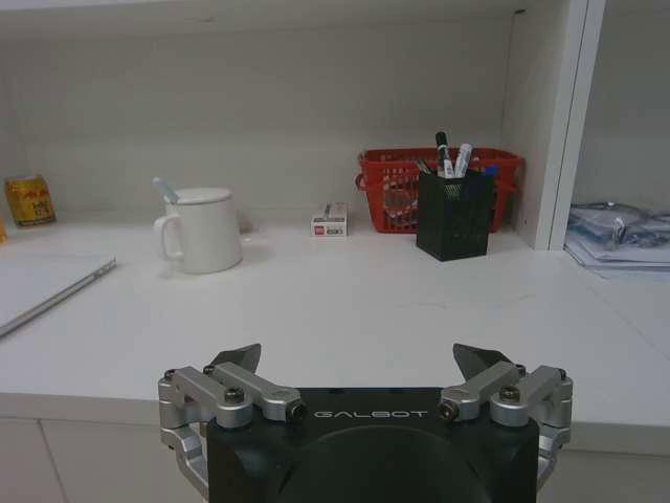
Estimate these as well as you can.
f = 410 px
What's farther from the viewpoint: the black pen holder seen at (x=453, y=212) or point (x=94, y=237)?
point (x=94, y=237)
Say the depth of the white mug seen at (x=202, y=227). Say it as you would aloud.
fifty centimetres
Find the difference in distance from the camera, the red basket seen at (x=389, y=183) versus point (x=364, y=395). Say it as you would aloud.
forty-six centimetres
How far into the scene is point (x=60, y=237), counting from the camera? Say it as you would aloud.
sixty-nine centimetres
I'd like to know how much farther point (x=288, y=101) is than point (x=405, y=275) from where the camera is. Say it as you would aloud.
twenty-six centimetres
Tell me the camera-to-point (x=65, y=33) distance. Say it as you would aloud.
sixty-eight centimetres
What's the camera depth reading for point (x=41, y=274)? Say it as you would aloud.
fifty centimetres
